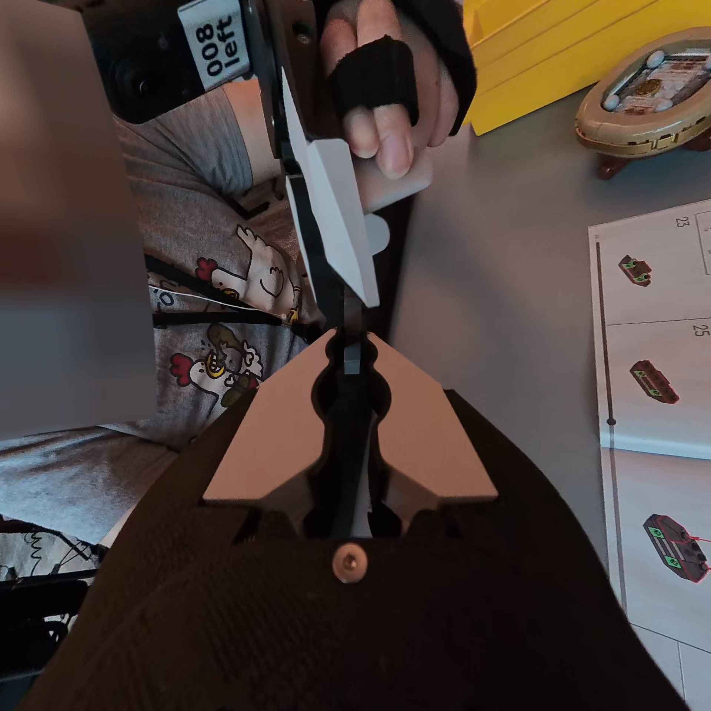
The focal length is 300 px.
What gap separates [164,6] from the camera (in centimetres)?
12.9

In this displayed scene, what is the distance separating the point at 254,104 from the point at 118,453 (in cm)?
41.7

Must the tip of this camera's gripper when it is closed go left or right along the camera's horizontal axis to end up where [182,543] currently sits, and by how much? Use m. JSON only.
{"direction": "left", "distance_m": 0.031}

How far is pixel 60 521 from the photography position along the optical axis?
0.26 metres

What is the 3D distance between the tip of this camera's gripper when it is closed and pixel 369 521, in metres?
0.22

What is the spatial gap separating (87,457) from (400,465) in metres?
0.32

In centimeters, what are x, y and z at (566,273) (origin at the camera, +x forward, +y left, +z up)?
(26.8, -18.9, 7.3)

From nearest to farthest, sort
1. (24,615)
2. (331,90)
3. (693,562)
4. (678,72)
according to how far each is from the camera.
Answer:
1. (331,90)
2. (693,562)
3. (678,72)
4. (24,615)

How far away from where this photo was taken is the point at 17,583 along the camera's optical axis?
1.09 meters

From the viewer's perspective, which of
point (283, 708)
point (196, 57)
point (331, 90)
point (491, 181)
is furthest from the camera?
point (491, 181)

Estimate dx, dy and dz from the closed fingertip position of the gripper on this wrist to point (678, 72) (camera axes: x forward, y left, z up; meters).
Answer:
(0.076, -0.250, 0.204)

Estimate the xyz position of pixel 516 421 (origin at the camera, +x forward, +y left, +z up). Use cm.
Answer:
(24.9, -13.4, -5.5)

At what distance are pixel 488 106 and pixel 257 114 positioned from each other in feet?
0.91

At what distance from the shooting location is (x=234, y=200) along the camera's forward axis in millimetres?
419

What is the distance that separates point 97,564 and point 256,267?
2205 millimetres

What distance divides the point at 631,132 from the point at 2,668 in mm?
1892

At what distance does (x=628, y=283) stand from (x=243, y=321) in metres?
0.38

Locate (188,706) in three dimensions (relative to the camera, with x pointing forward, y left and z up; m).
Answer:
(0.037, 0.021, -0.044)

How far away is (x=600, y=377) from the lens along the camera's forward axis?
0.726ft

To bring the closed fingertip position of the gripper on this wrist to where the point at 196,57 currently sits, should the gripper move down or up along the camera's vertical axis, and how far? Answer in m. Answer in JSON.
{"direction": "up", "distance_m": 0.136}

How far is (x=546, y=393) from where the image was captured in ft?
0.80

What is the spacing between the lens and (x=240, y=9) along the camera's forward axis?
14.4 centimetres

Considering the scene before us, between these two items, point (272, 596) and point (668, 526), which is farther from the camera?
point (668, 526)

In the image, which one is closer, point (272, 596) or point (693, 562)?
point (272, 596)

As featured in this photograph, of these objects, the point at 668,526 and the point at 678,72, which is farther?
the point at 678,72

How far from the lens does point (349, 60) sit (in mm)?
121

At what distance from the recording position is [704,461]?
181 millimetres
